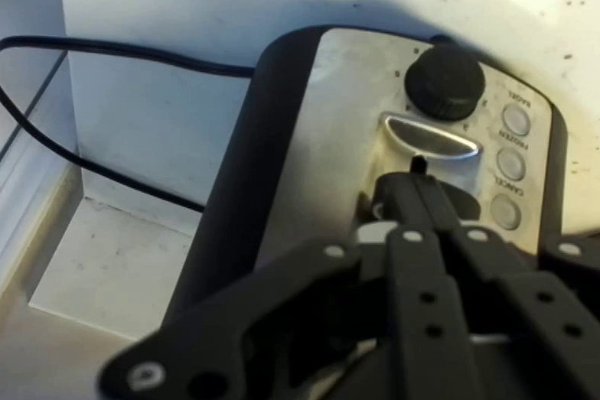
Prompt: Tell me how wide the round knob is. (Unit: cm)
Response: 2.8

